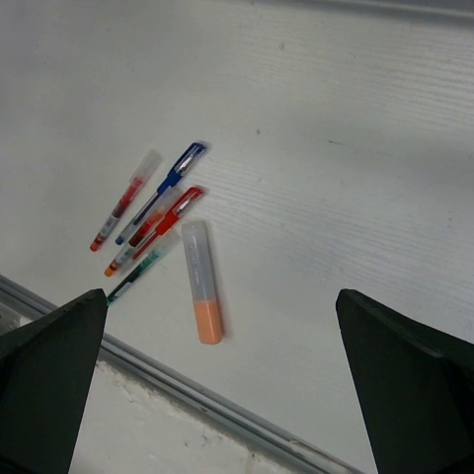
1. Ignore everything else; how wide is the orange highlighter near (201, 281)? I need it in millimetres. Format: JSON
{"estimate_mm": 26}
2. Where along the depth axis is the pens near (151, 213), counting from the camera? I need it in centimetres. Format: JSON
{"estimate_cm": 37.9}
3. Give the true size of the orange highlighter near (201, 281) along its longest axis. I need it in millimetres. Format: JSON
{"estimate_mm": 117}
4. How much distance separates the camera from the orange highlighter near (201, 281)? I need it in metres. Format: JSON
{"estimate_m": 0.363}
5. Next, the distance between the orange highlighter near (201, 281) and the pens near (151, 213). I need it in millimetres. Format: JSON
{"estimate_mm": 83}
